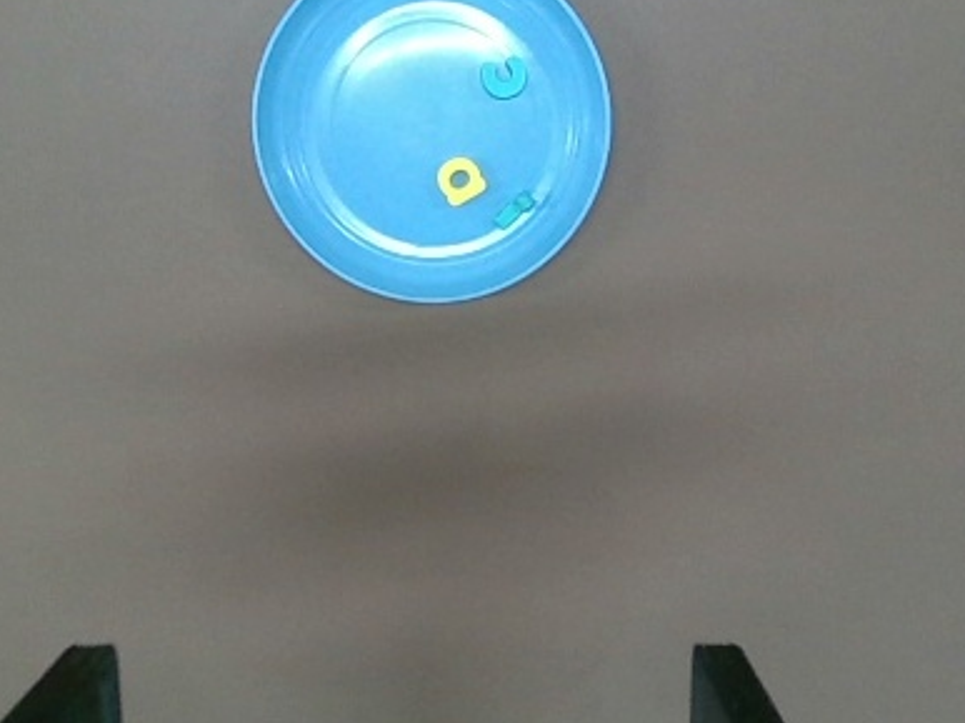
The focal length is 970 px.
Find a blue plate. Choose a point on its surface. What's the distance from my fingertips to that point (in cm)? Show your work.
Where the fingertips would meet: at (409, 665), depth ≈ 16.4 cm
Blue plate: at (431, 111), depth ≈ 55.0 cm
Ahead = object depth − fingertip depth = 55.0 − 16.4 = 38.6 cm
Right of the fingertips ≈ -1.2 cm
Down from the fingertips ≈ -16.8 cm
Distance = √(ahead² + right² + down²) = √(38.6² + (-1.2)² + (-16.8)²) = 42.1 cm
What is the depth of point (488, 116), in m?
0.551
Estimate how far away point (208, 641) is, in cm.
62.4
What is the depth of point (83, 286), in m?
0.573
